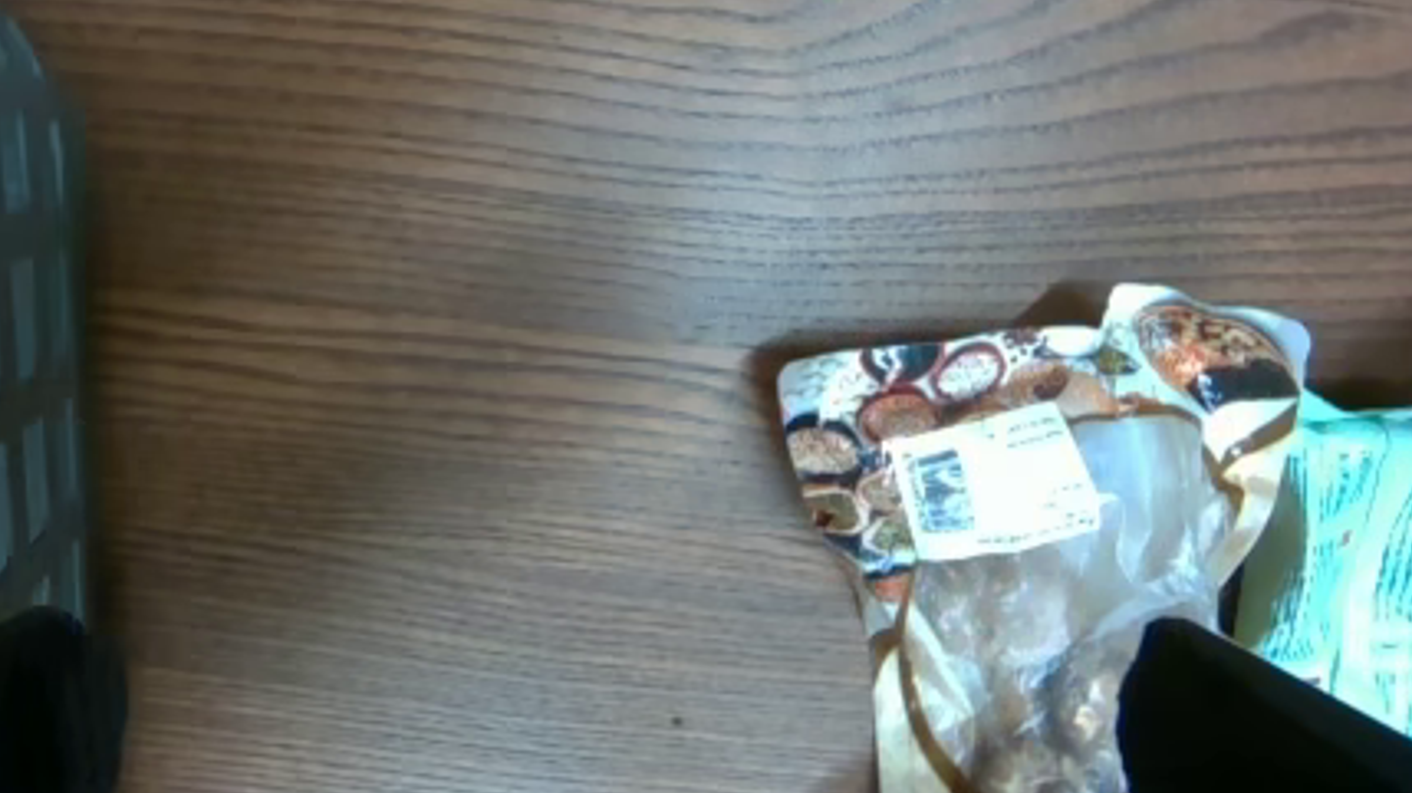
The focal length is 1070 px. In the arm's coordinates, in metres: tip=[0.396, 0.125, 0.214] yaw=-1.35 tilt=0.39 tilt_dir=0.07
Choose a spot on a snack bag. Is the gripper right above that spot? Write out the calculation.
Snack bag: pixel (1041, 465)
Spot straight below the gripper: (566, 347)
Offset right in the picture ≈ 0.127 m
Offset up in the picture ≈ -0.027 m
Picture right, in the arm's axes = (cos(yaw), sin(yaw)) = (cos(-1.35), sin(-1.35)) = (0.219, -0.976)
Picture up, in the arm's axes = (-sin(yaw), cos(yaw)) = (0.976, 0.219)
Move = offset right × picture right + offset up × picture up = 0.127 × (0.219, -0.976) + (-0.027) × (0.976, 0.219) = (0.001, -0.130) m
Target = tip + move = (0.396, 0.125) + (0.001, -0.130) = (0.397, -0.005) m
Distance to move = √(0.001² + (-0.130)²) = 0.130 m
Lined up (within 0.02 m)? 0.130 ≥ 0.02, so no
